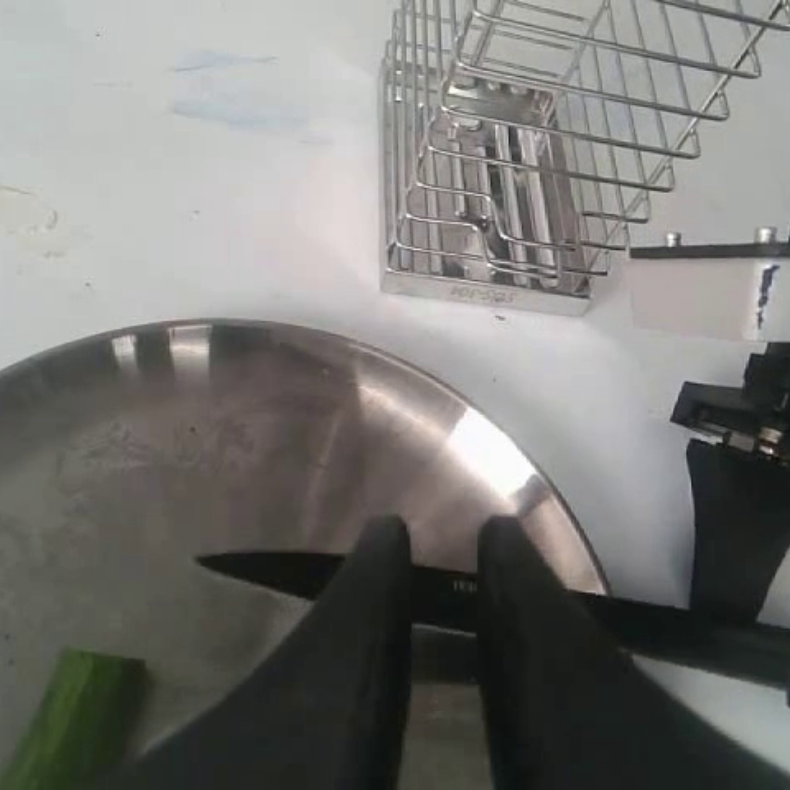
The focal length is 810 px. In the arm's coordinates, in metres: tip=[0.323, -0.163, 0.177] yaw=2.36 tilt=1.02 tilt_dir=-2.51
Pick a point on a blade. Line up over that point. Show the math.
Blade: at (267, 571)
Spot straight below the gripper: (306, 779)
Error right in the image ≈ -0.020 m
Error up in the image ≈ 0.062 m
Image right, in the arm's axes = (cos(yaw), sin(yaw)) = (cos(2.36), sin(2.36)) = (-0.710, 0.704)
Image up, in the arm's axes = (-sin(yaw), cos(yaw)) = (-0.704, -0.710)
Move = error right × image right + error up × image up = -0.020 × (-0.710, 0.704) + 0.062 × (-0.704, -0.710) = (-0.029, -0.058) m
New position = tip + move = (0.323, -0.163) + (-0.029, -0.058) = (0.294, -0.221) m
Length of the move = √((-0.029)² + (-0.058)²) = 0.065 m
Lined up before moving (within 0.02 m)? 0.065 ≥ 0.02, so no
